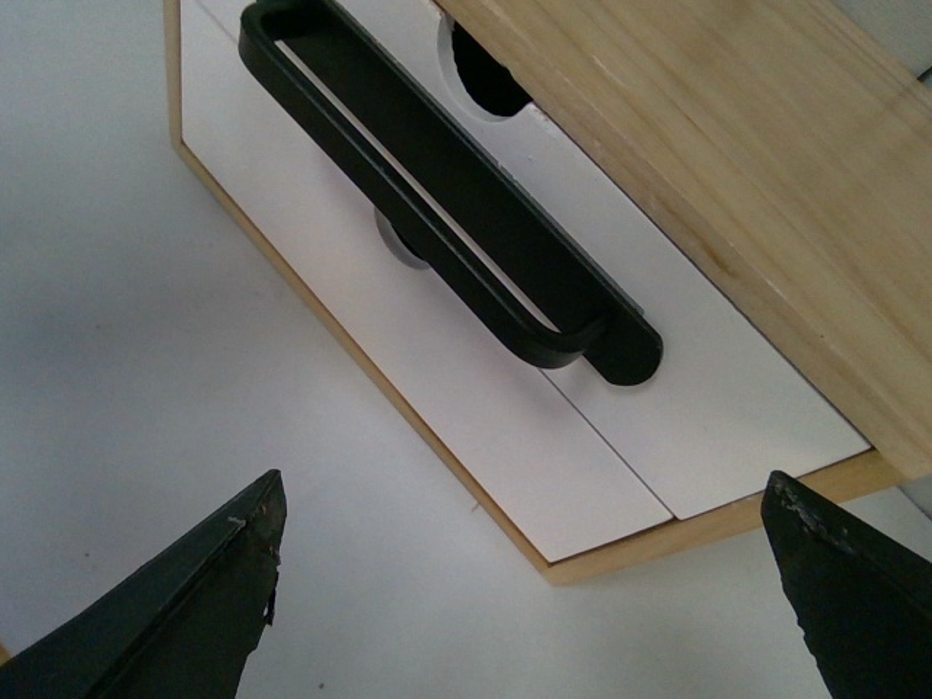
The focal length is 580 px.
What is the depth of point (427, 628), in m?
0.282
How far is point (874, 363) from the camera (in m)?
0.155
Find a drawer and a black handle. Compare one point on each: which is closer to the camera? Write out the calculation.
Drawer: at (568, 491), depth ≈ 26.0 cm
Black handle: at (360, 88), depth ≈ 20.3 cm
Compare the depths: 20.3 < 26.0
Closer to the camera: black handle
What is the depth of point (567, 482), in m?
0.257
